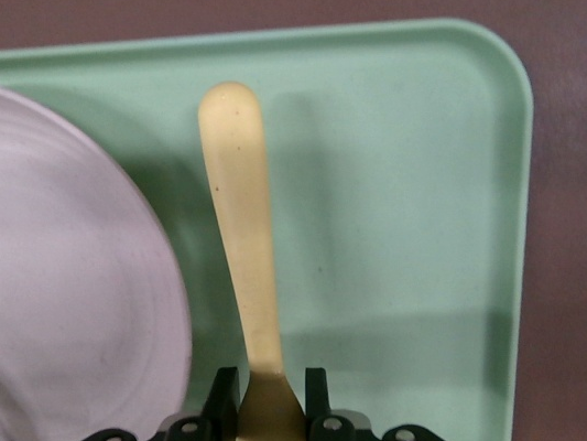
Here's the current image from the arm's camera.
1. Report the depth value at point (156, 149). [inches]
It's 7.2 in away.
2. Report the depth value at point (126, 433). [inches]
It's 4.4 in away.
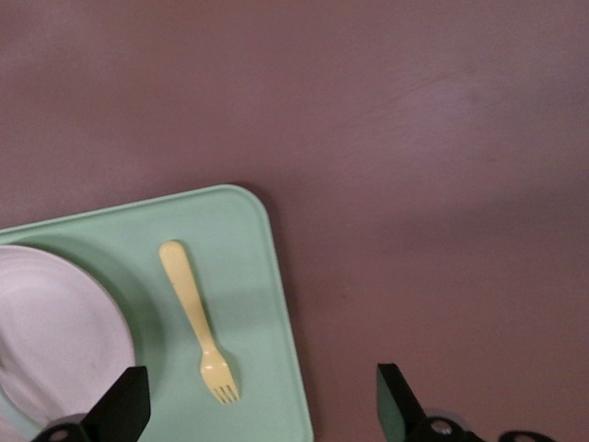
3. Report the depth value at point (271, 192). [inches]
It's 12.5 in away.
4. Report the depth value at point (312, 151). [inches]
It's 12.3 in away.
